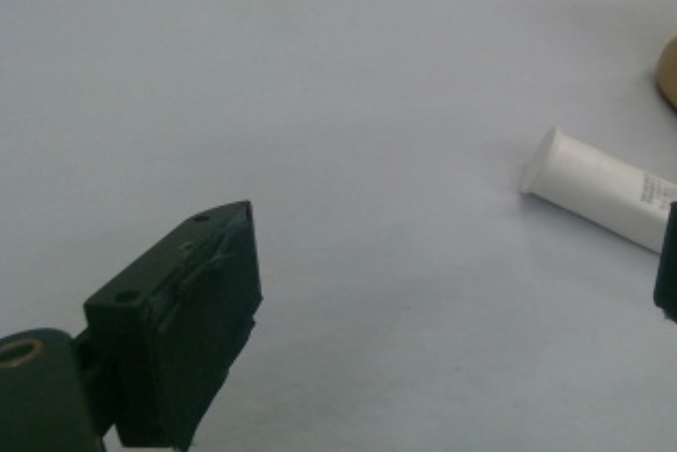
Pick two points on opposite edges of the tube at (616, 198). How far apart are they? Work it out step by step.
Actual size ~ 2.3 cm
Opposite edges: (604, 226), (631, 168)
Apparent size = sqrt((631 - 604)**2 + (226 - 168)**2) = 64 px
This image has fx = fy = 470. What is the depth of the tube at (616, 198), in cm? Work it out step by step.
Depth = focal length * actual size / apparent size = 470 * 2.3 / 64 = 16.9 cm
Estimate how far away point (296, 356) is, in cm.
13.2
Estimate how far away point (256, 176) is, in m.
0.161
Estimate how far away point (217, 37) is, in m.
0.194
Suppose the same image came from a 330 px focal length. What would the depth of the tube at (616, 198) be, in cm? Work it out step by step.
Depth = focal length * actual size / apparent size = 330 * 2.3 / 64 = 11.9 cm
